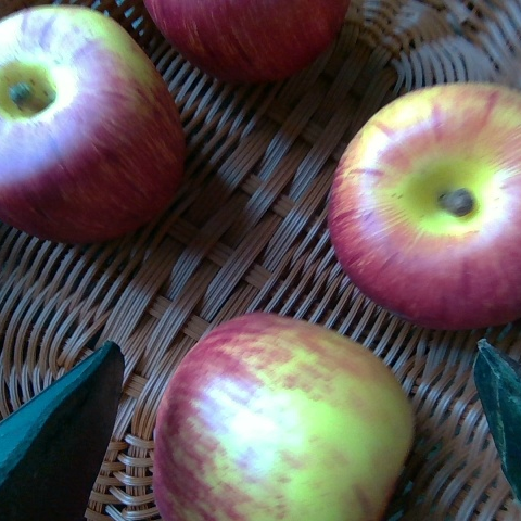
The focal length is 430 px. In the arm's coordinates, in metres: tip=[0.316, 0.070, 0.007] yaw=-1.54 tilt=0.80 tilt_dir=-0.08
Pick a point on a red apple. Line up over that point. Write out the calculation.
Red apple: pixel (465, 206)
Going straight down, the gripper lands at: (293, 357)
Gap right in the picture ≈ 0.043 m
Gap up in the picture ≈ 0.038 m
Picture right, in the arm's axes = (cos(yaw), sin(yaw)) = (cos(-1.54), sin(-1.54)) = (0.031, -1.000)
Picture up, in the arm's axes = (-sin(yaw), cos(yaw)) = (1.000, 0.031)
Move = gap right · picture right + gap up · picture up = 0.043 · (0.031, -1.000) + 0.038 · (1.000, 0.031) = (0.039, -0.042) m
Target = tip + move = (0.316, 0.070) + (0.039, -0.042) = (0.355, 0.028) m
Length of the move = √(0.039² + (-0.042)²) = 0.057 m
Lined up already (within 0.02 m)? 0.057 ≥ 0.02, so no
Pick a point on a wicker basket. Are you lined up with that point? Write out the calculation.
Wicker basket: pixel (11, 306)
Going straight down, the gripper lands at: (293, 357)
Gap right in the picture ≈ -0.093 m
Gap up in the picture ≈ 0.022 m
Picture right, in the arm's axes = (cos(yaw), sin(yaw)) = (cos(-1.54), sin(-1.54)) = (0.031, -1.000)
Picture up, in the arm's axes = (-sin(yaw), cos(yaw)) = (1.000, 0.031)
Move = gap right · picture right + gap up · picture up = -0.093 · (0.031, -1.000) + 0.022 · (1.000, 0.031) = (0.019, 0.094) m
Target = tip + move = (0.316, 0.070) + (0.019, 0.094) = (0.335, 0.164) m
Length of the move = √(0.019² + 0.094²) = 0.096 m
Lined up (within 0.02 m)? 0.096 ≥ 0.02, so no
